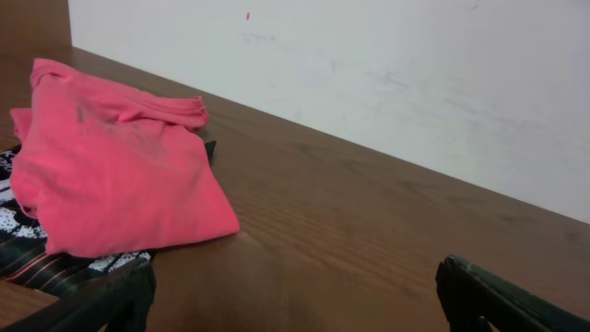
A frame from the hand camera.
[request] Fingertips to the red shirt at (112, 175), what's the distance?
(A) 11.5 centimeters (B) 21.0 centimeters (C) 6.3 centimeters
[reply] B
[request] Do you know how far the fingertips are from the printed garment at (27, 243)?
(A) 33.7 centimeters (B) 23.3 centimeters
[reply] B
